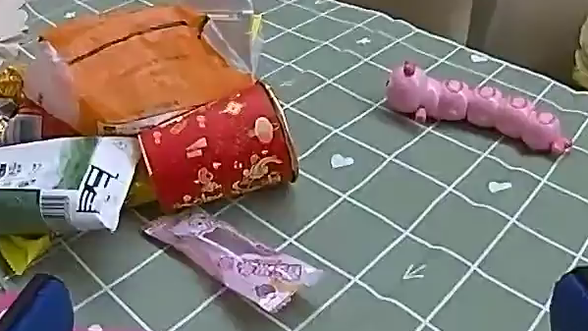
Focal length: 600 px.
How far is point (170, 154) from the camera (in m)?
0.338
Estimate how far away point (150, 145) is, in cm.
34.1
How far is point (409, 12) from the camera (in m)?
1.084
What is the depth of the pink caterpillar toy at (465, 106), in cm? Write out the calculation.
Physical size ≈ 13.6 cm
Edge pixels: (388, 84), (565, 136)
Apparent size = √((565 − 388)² + (136 − 84)²) = 184 px
Depth = focal length × physical size / apparent size = 600 × 13.6 / 184 = 44.3 cm
